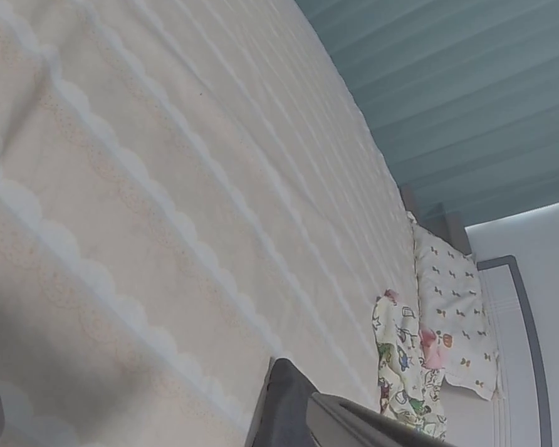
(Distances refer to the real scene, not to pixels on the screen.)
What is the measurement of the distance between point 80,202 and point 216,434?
17.9 centimetres

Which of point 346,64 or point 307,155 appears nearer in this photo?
point 307,155

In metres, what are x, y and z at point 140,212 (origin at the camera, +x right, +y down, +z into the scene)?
(-0.084, -0.008, 0.189)

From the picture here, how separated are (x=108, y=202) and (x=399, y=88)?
159.1 cm

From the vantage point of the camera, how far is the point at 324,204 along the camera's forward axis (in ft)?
1.677

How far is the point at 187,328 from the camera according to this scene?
0.200 m

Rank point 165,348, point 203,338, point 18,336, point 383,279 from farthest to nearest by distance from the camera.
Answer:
point 383,279
point 203,338
point 165,348
point 18,336

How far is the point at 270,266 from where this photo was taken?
1.032 ft

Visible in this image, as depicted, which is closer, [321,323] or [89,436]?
[89,436]

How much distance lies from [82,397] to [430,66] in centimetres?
167.8

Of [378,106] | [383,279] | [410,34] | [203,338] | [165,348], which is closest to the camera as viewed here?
[165,348]

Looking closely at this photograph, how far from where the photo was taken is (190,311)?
0.206m

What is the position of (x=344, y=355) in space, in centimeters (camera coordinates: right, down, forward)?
(9.6, 17.3, 44.0)

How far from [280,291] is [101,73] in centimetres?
24.5

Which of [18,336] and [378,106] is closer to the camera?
[18,336]

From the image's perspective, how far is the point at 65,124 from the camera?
0.154m

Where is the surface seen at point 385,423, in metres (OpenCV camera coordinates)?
(0.030, 0.048, 0.076)

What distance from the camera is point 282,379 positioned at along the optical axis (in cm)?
26.1

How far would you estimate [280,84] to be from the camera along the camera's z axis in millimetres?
509

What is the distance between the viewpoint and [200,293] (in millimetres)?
219

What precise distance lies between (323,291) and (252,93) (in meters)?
0.257

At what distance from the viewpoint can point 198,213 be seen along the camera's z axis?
240mm

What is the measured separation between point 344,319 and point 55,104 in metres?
0.434
